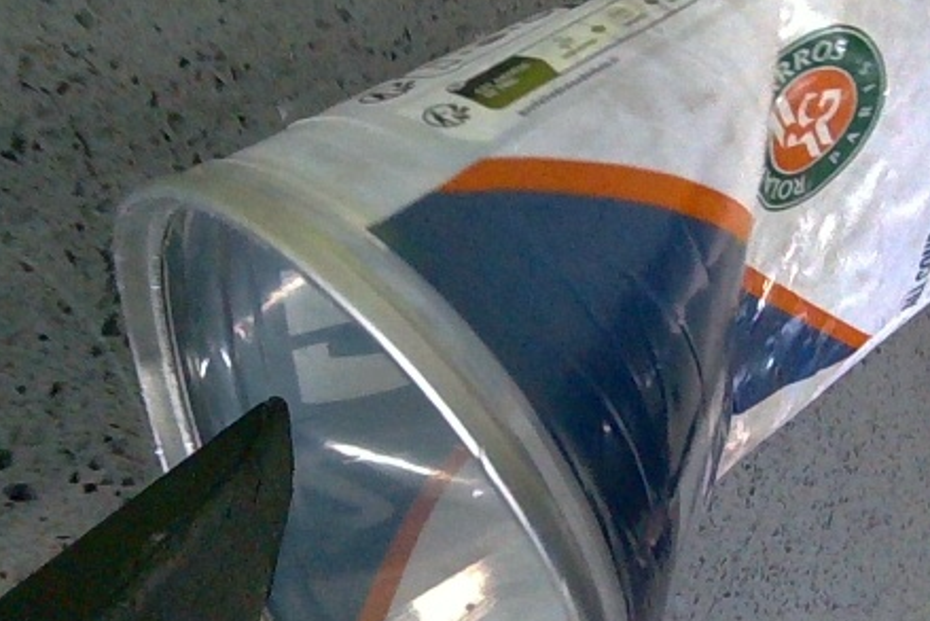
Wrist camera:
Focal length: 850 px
Moving forward 4 centimetres along where it's aimed, does the hand stay short of the can?
No.
In the wrist camera, up or down from the end effector centerline, how far is the can?
3.2 centimetres up.
